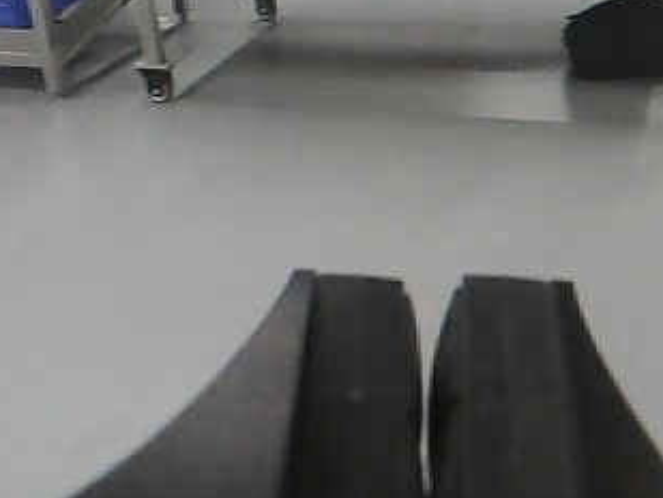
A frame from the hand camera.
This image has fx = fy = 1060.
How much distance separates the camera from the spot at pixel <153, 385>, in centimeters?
166.7 centimeters

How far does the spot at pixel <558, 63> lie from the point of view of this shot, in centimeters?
274.8 centimeters

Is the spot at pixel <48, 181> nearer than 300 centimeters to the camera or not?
yes

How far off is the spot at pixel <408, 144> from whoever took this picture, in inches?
93.1 inches

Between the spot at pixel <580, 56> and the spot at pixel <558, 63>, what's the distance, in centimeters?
12.9 centimeters

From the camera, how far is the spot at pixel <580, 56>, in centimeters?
262.3 centimeters

